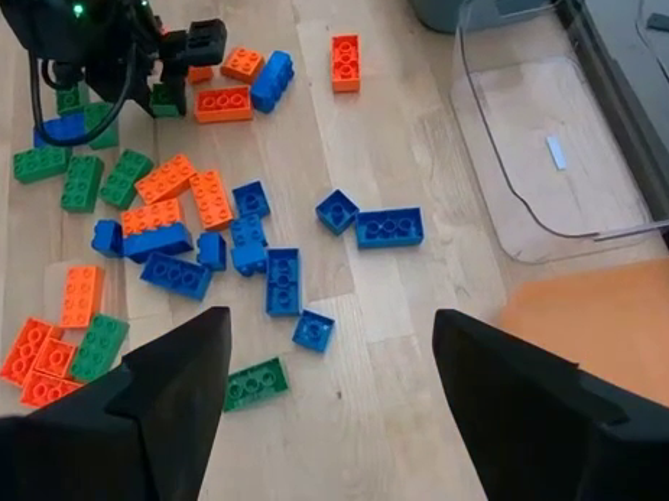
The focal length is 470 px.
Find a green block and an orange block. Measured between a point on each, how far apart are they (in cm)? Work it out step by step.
Green block: at (257, 383), depth ≈ 42.5 cm
Orange block: at (162, 185), depth ≈ 50.6 cm
Gap across the image ≈ 21.8 cm
Depth gap = 50.6 − 42.5 = 8.1 cm
Total distance = √(gap across the image² + depth gap²) = √(21.8² + 8.1²) = 23.3 cm
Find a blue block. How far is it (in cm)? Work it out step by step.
Position in the image: (174, 275)
Edge pixels: (146, 265), (207, 286)
Size in the image = √((207 − 146)² + (286 − 265)²) = 65 px
True size ≈ 6.7 cm
Distance from the camera = focal length × true size / size in the image = 470 × 6.7 / 65 = 48.4 cm
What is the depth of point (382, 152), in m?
0.51
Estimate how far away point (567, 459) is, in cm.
6.4
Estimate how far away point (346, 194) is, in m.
0.50
